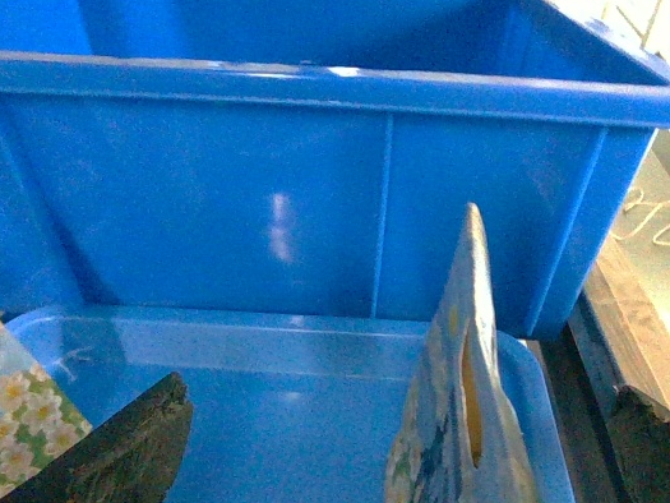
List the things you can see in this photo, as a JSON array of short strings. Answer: ["blue plastic wall with a thick rim", "flat blue surface with rounded corners", "pale patterned item standing in a point", "flower-patterned item at the left edge", "dark gripper fingers", "brownish strip on the right", "thin pale cord"]
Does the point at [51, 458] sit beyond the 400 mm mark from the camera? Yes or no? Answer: No.
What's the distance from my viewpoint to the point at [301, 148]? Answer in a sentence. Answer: The camera is 255 mm from the point at [301, 148].
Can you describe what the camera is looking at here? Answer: The view is filled by glossy blue plastic, with an upright ribbed wall under a thick rim and a flat blue surface with rounded corners in front of it. A pale, patterned piece of what looks like cloth or soft packaging stands up in a point on the right, and a flowery patterned item pokes in at the left edge. Dark gripper fingers show in the two lower corners.
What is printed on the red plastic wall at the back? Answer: The wall is blue, and no print is visible on it.
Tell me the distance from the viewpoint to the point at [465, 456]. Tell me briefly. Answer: Roughly 125 mm from the viewpoint.
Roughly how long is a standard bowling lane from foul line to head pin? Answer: About 18 metres (60 feet).
